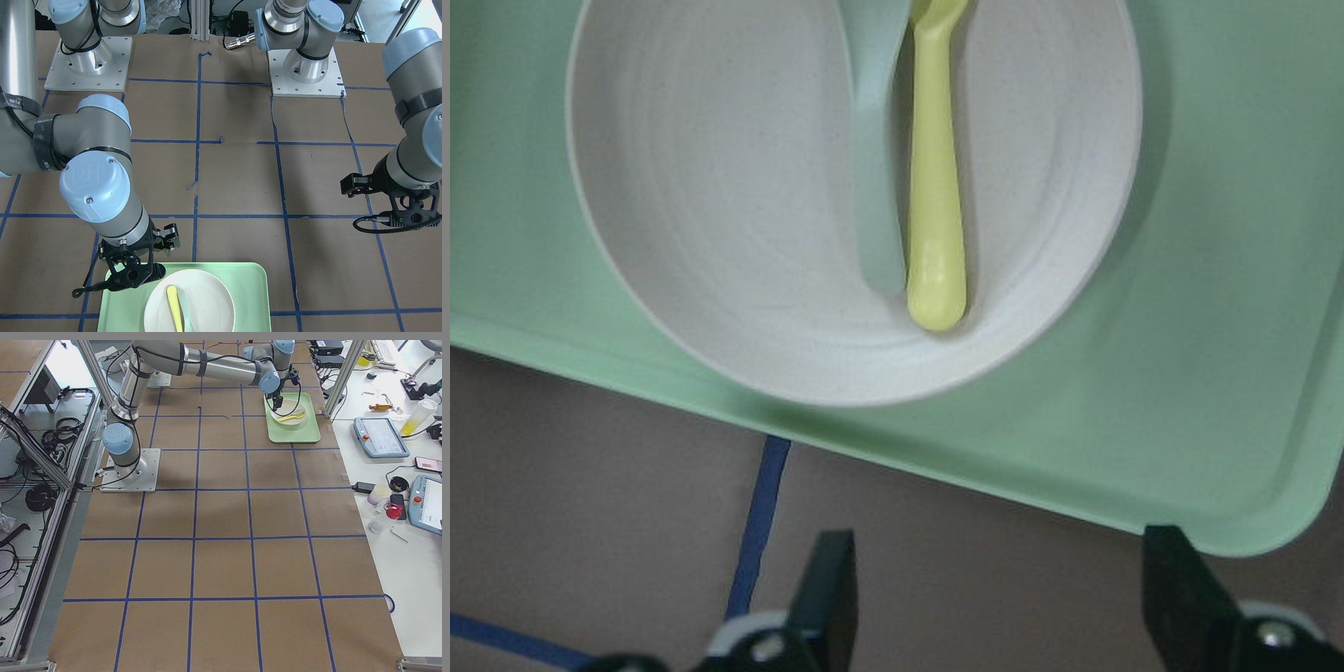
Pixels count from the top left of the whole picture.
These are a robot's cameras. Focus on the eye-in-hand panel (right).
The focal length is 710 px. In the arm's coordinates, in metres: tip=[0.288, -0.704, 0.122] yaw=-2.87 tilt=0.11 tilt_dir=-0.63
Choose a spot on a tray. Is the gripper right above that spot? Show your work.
Tray: at (1249, 320)
Going straight down, the gripper lands at: (999, 448)
Gap right in the image ≈ 0.095 m
Gap up in the image ≈ 0.047 m
Image right, in the arm's axes = (cos(yaw), sin(yaw)) = (cos(-2.87), sin(-2.87)) = (-0.963, -0.268)
Image up, in the arm's axes = (-sin(yaw), cos(yaw)) = (0.268, -0.963)
Move = gap right × image right + gap up × image up = 0.095 × (-0.963, -0.268) + 0.047 × (0.268, -0.963) = (-0.079, -0.071) m
Target = tip + move = (0.288, -0.704) + (-0.079, -0.071) = (0.209, -0.775) m
Distance to move = √((-0.079)² + (-0.071)²) = 0.106 m
Lined up (within 0.02 m)? 0.106 ≥ 0.02, so no
